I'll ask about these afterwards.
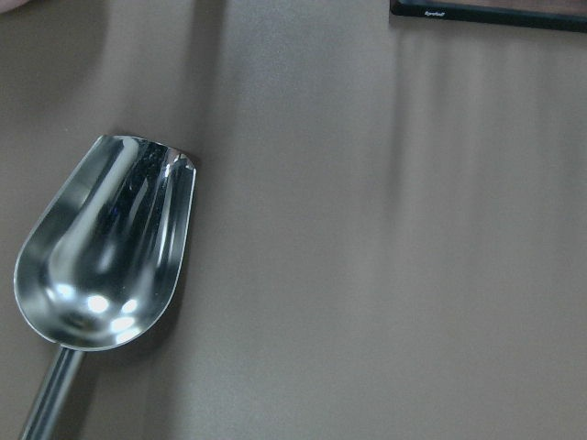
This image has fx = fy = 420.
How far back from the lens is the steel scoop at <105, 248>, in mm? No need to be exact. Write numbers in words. Two hundred eighty-five millimetres.
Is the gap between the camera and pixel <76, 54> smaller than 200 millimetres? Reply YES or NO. NO.
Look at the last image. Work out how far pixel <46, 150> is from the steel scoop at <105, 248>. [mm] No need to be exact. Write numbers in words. Ninety millimetres.
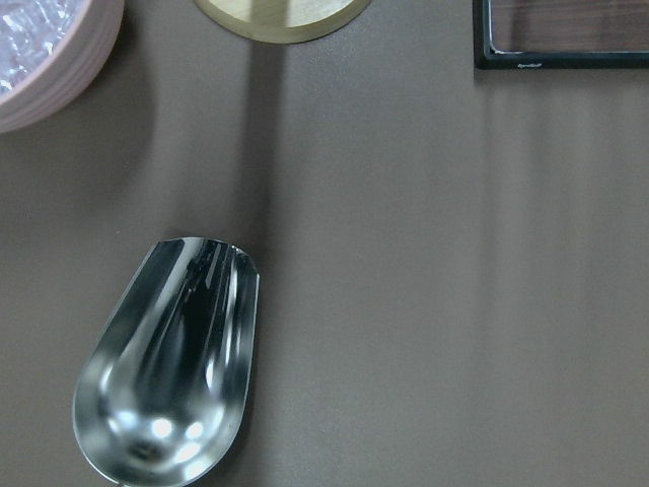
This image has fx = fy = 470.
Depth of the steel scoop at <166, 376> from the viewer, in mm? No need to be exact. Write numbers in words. Two hundred eighty-seven millimetres.
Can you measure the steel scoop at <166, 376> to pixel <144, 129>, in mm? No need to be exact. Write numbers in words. One hundred sixty-three millimetres.
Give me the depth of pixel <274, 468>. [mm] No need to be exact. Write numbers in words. Three hundred ten millimetres.
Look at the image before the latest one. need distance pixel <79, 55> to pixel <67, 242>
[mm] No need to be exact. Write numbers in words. One hundred forty millimetres.
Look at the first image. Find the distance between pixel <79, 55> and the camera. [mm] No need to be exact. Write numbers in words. Three hundred eleven millimetres.
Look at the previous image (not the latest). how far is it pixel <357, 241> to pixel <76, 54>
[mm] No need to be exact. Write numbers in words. Two hundred fifty-one millimetres.
